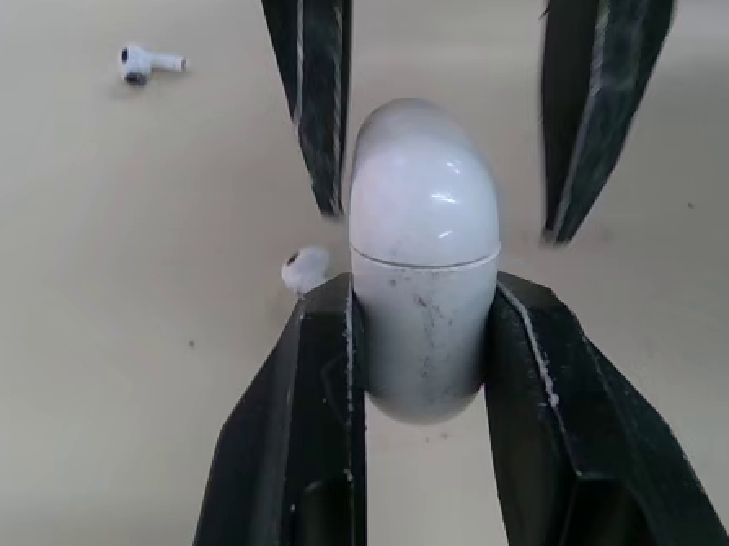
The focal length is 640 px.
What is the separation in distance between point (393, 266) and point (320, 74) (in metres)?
0.042

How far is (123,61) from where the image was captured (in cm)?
26.7

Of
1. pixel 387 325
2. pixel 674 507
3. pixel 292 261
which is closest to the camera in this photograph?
pixel 674 507

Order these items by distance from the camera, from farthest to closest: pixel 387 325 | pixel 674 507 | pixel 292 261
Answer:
pixel 292 261 → pixel 387 325 → pixel 674 507

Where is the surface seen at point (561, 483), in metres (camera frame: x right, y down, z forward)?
(0.019, 0.020, 0.062)

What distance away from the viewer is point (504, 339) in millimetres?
79

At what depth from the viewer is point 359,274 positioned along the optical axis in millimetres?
82

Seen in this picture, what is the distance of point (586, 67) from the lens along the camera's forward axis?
0.325 feet

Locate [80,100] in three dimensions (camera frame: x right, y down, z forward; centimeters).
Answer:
(-11.9, -7.3, 26.8)

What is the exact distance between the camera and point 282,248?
0.695 ft

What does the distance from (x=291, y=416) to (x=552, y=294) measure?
1.48 inches

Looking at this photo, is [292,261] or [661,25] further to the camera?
[292,261]

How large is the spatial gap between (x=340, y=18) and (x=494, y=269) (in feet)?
0.165

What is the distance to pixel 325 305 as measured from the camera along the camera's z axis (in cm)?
8.1

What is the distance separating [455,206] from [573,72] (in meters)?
0.043

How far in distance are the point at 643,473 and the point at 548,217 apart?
0.054 meters

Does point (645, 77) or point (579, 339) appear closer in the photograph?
point (579, 339)

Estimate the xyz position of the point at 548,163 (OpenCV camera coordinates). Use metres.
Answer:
(0.032, -0.019, 0.110)

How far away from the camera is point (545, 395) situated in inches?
2.65

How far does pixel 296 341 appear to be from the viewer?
7.4 centimetres

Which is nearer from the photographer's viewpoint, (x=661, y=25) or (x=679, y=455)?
(x=679, y=455)

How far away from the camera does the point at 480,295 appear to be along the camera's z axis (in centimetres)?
8.1
